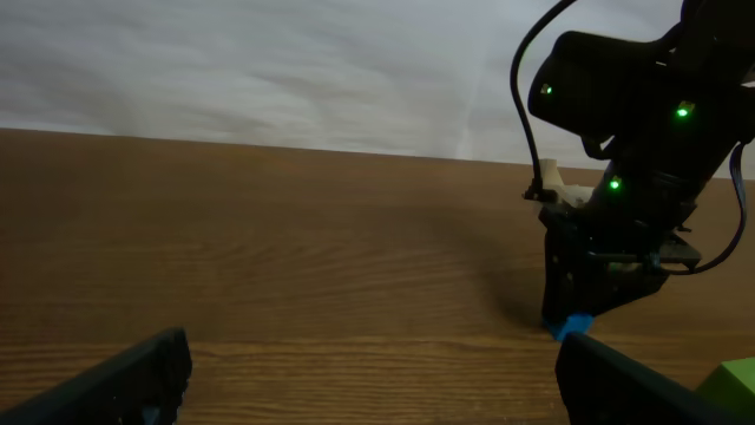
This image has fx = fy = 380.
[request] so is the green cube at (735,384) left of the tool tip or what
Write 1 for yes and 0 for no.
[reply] 0
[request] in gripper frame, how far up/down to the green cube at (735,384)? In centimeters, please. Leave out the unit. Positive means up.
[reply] -10.7
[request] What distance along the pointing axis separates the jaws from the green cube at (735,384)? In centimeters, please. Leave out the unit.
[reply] 9.1
